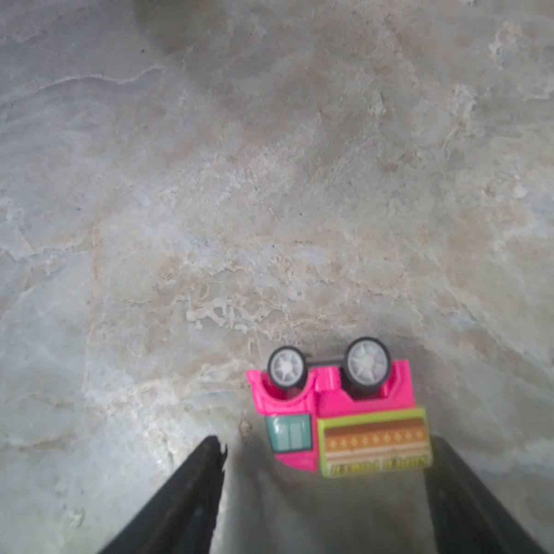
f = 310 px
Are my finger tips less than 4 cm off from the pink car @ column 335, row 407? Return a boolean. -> true
